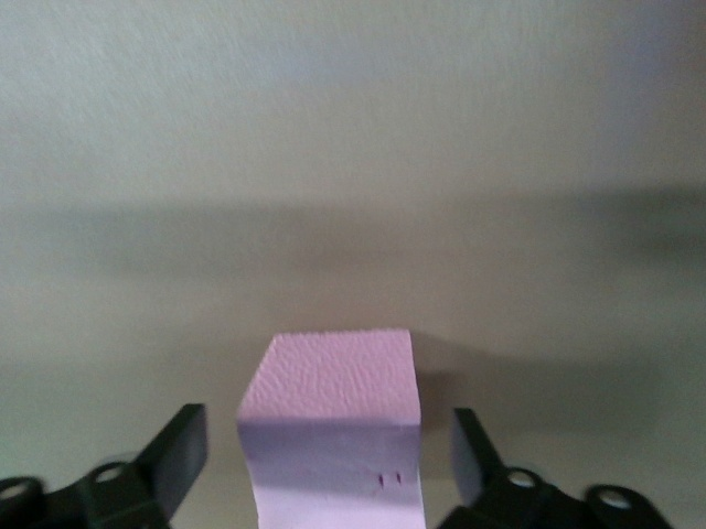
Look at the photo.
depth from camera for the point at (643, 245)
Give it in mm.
About 168 mm.
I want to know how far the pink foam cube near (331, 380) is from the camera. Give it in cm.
About 15.2 cm.
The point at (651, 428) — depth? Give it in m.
About 0.192 m.
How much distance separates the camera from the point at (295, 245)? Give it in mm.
About 177 mm.
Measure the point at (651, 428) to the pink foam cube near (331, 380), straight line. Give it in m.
About 0.152 m.
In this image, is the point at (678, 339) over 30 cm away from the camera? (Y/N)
N.
